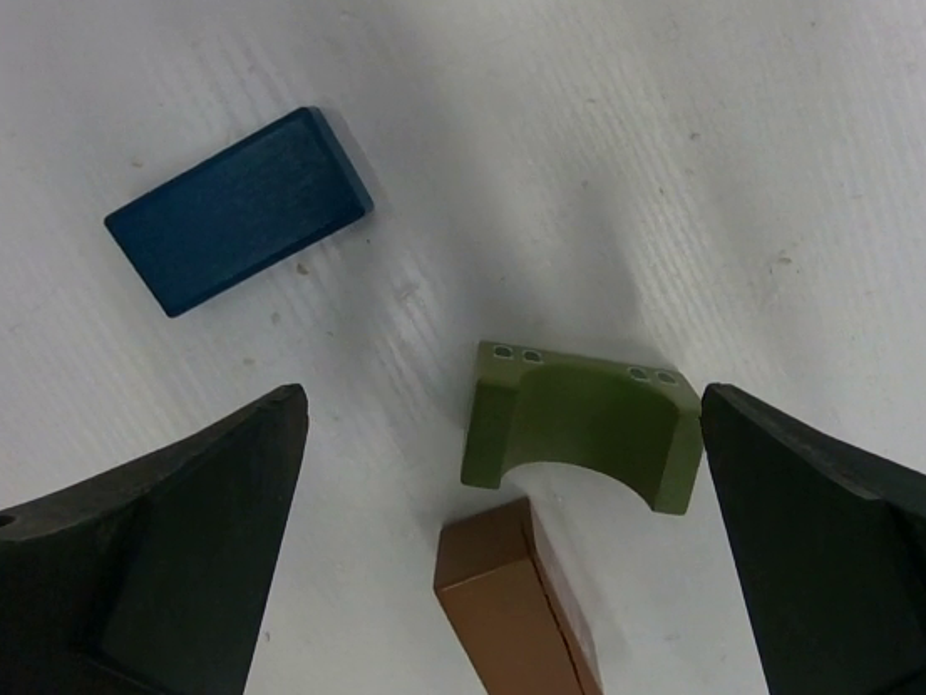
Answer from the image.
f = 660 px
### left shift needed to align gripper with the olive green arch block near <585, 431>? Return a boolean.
false

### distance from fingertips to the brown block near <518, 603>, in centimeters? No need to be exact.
Something like 7 centimeters.

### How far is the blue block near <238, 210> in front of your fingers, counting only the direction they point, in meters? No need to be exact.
Around 0.04 meters forward.

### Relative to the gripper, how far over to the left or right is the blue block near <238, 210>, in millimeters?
It's 66 millimeters to the left.

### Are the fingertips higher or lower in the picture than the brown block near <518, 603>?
In the picture, the fingertips appear higher than the brown block near <518, 603>.

